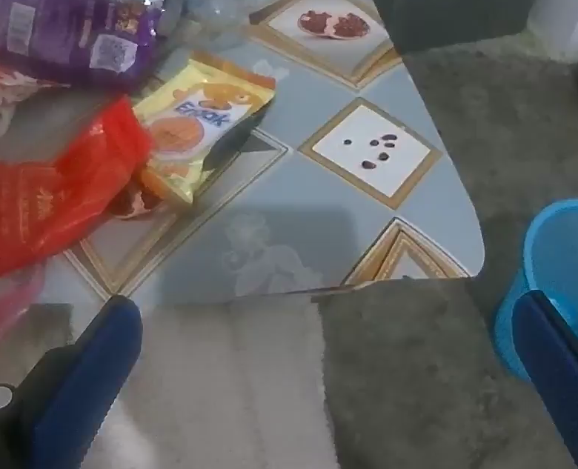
Need depth of the spot at (470, 302) from the camera.
[A] 70.6 centimeters [B] 118.3 centimeters
A
Need depth of the spot at (366, 74) from the camera.
[A] 16.4 centimeters [B] 8.5 centimeters [C] 31.4 centimeters [D] 60.2 centimeters
C
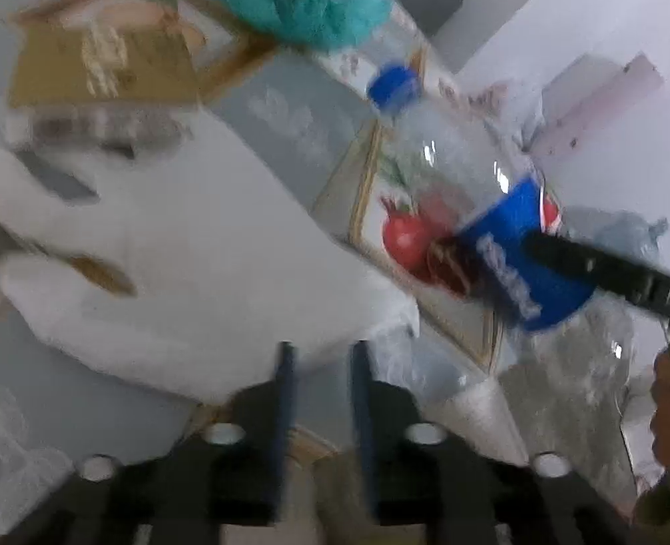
Need depth of the spot at (192, 431) from the camera.
[A] 3.1 centimeters [B] 1.6 centimeters [C] 11.6 centimeters [D] 6.0 centimeters
C
Need depth of the spot at (471, 29) from the camera.
[A] 121.7 centimeters [B] 56.9 centimeters
A
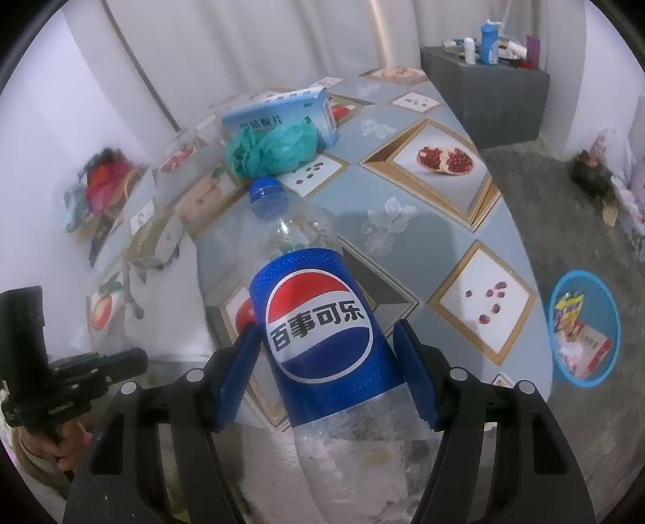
Need depth of the spot at (522, 202) from the camera.
[A] 64.9 centimeters [B] 37.8 centimeters
A
Need depth of the spot at (196, 391) from the camera.
[A] 13.0 centimeters [B] 26.2 centimeters [C] 6.5 centimeters
C
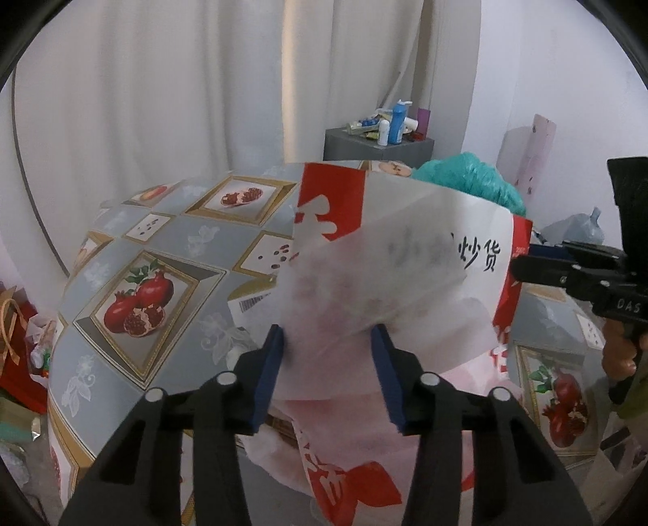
Need depth of the spot at (517, 151) from the camera.
[A] 63.1 centimeters [B] 36.7 centimeters [C] 108.7 centimeters [D] 21.3 centimeters
C
Need depth of the spot at (203, 236) from the camera.
[A] 13.2 centimeters [B] 26.6 centimeters
B
